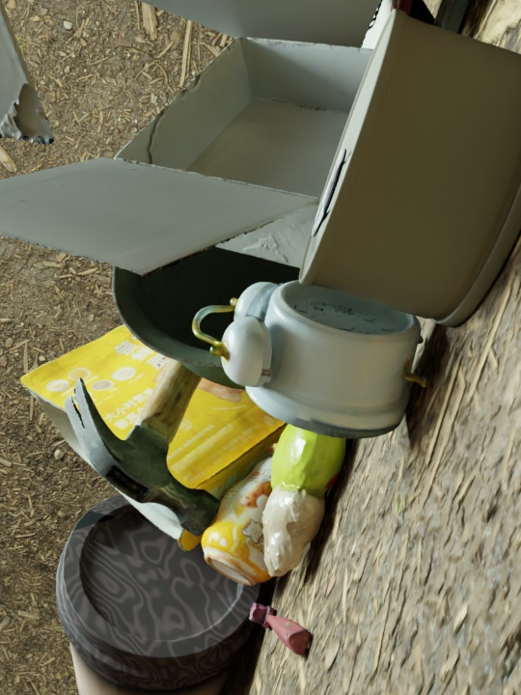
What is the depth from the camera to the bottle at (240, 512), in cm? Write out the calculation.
Edges: (258, 462), (258, 584)
Real size across the line of sight: about 9.6 cm
Size in pixels = 584 - 462 = 122 px
Focal length: about 890 px
Depth = focal length * real size / size in pixels = 890 * 9.6 / 122 = 70.0 cm
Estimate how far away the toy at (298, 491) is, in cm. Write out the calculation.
Edges: (315, 433), (277, 577)
Real size across the line of sight: about 9.8 cm
Size in pixels = sqrt((315 - 277)^2 + (577 - 433)^2) = 149 px
Depth = focal length * real size / size in pixels = 890 * 9.8 / 149 = 58.5 cm
